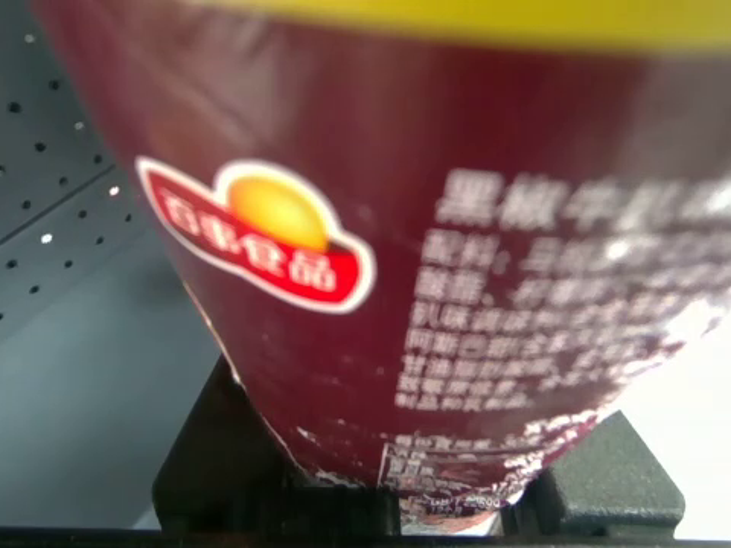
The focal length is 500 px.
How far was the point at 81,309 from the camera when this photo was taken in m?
0.320

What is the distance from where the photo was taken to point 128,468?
0.418 m

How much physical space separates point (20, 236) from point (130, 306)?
9.7 centimetres

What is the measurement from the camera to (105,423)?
376mm

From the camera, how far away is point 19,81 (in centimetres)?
23.8

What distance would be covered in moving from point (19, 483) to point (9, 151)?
23.1cm

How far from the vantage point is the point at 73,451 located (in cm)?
36.0

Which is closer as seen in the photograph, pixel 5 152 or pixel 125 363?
pixel 5 152

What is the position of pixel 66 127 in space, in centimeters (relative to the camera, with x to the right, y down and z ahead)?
(-16.5, -8.1, 26.6)

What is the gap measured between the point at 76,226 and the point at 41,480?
7.64 inches

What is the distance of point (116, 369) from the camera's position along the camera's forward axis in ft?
1.194

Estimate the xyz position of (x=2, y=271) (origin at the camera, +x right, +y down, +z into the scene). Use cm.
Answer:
(-20.3, -0.1, 26.8)

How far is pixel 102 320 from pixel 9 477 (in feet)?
0.399

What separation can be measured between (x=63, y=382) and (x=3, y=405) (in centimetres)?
3.7

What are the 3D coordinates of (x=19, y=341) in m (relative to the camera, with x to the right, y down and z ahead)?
(-0.211, 0.041, 0.292)

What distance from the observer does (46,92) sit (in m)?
0.251

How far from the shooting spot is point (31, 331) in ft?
0.972

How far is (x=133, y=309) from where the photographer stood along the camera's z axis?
0.355 metres
